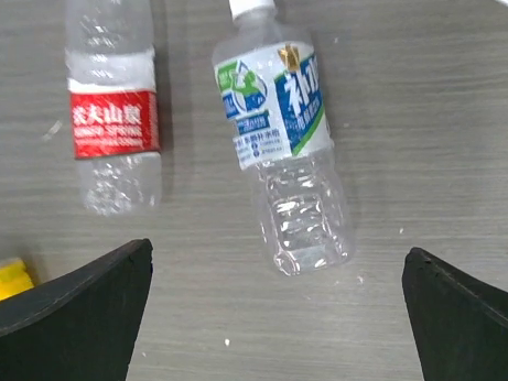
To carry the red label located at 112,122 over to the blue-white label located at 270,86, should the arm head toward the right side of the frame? Yes
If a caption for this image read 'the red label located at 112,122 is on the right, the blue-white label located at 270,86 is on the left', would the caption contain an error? Yes
